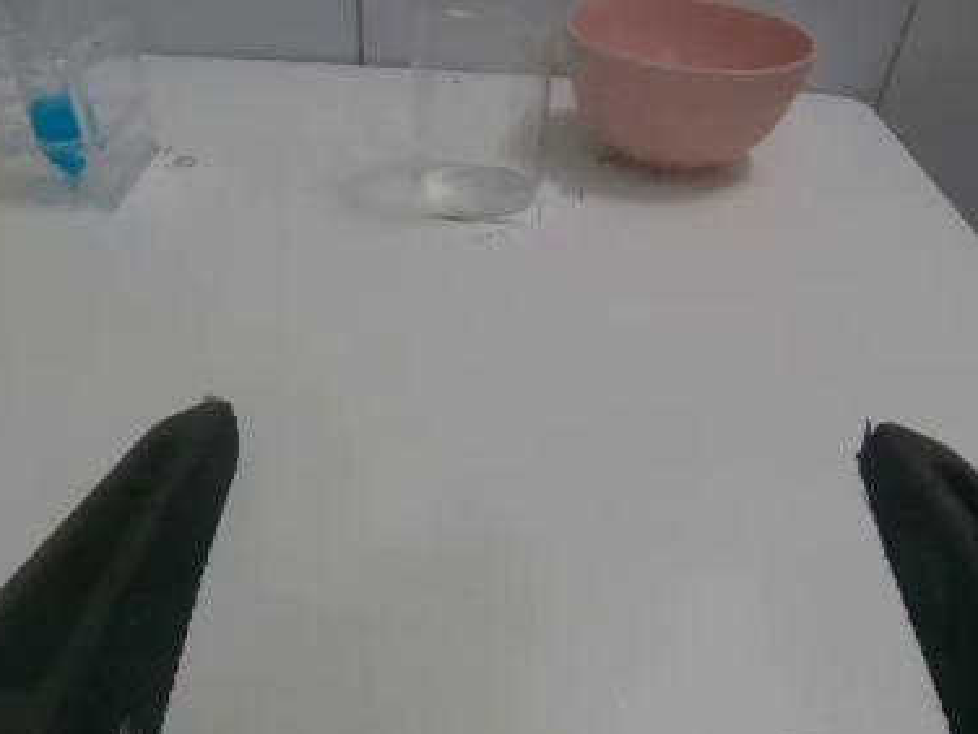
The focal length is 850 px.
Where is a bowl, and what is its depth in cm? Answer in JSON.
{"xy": [687, 92], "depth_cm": 45.1}
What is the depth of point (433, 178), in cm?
46.5
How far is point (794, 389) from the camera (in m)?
0.366
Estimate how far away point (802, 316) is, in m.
0.409
